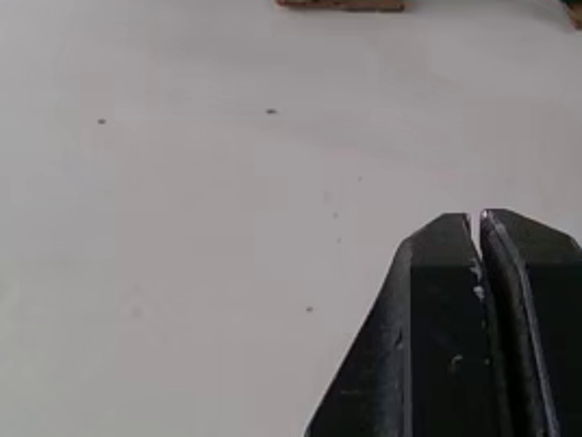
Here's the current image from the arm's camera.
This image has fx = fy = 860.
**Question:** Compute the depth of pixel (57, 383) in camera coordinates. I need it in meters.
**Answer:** Looks like 0.20 meters.

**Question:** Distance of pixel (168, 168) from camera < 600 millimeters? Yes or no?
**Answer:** yes

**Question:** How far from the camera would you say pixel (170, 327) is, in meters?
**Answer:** The camera is 0.20 meters from pixel (170, 327).

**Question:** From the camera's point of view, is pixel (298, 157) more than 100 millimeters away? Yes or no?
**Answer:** yes

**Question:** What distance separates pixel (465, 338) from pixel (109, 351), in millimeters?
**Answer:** approx 144 millimeters

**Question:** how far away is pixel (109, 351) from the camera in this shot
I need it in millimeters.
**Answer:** The camera is 201 millimeters from pixel (109, 351).

